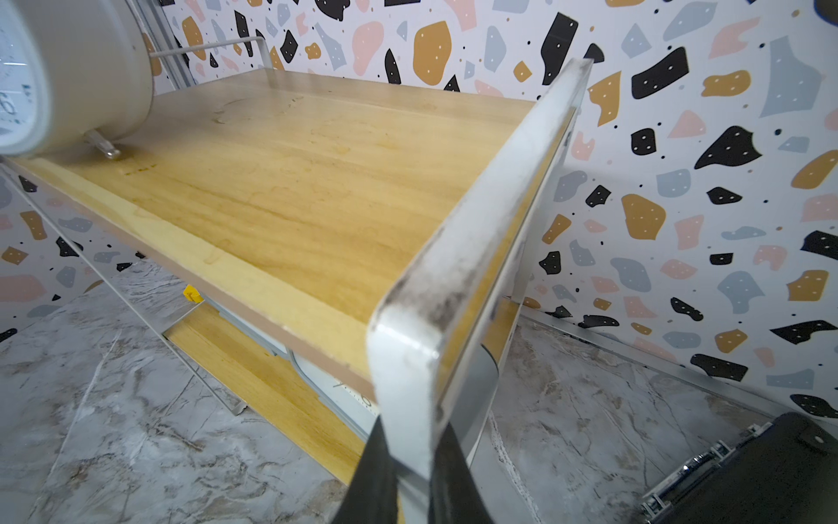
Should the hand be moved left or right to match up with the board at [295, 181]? Left, no doubt.
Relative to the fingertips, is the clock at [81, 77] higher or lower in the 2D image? In the 2D image, the clock at [81, 77] appears higher than the fingertips.
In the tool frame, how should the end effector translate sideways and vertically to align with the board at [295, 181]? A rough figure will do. The gripper should go 5 cm left and 6 cm up.
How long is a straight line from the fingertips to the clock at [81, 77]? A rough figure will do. About 19 cm straight-line.
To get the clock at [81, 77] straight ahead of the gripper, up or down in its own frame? For pointing at the clock at [81, 77], the required vertical shift in gripper coordinates is up.
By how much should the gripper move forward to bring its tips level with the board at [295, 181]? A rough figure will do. Estimated 6 cm.
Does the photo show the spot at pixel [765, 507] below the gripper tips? Yes.
